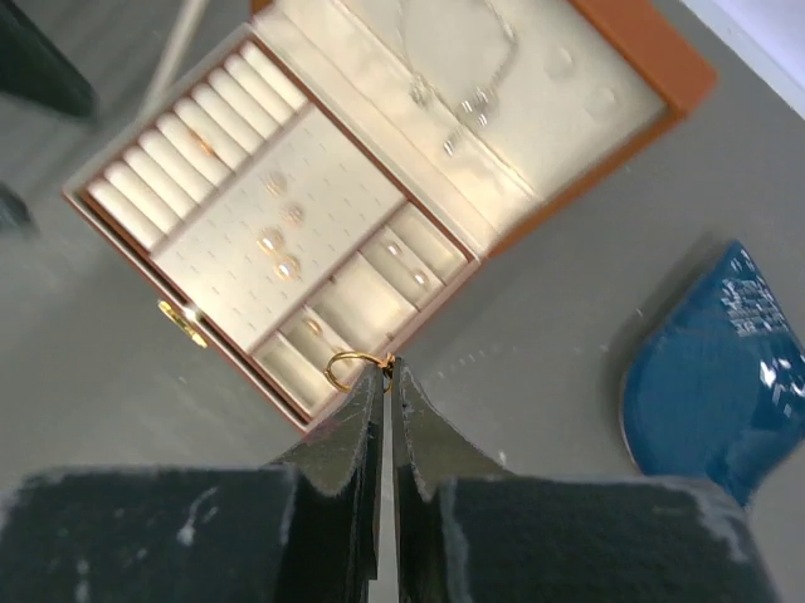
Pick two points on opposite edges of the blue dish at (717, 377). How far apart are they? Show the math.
Physical size ~ 14.4 cm
Edges: (655, 327), (796, 447)
Size in the image = sqrt((796 - 655)**2 + (447 - 327)**2) = 185 px
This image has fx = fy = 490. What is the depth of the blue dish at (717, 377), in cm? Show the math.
Distance = focal length * physical size / size in the image = 490 * 14.4 / 185 = 38.1 cm
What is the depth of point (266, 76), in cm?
32.8
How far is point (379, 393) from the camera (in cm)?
11.4
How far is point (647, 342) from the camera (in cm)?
37.8
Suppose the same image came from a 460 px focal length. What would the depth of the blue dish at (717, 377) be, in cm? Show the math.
Distance = focal length * physical size / size in the image = 460 * 14.4 / 185 = 35.8 cm
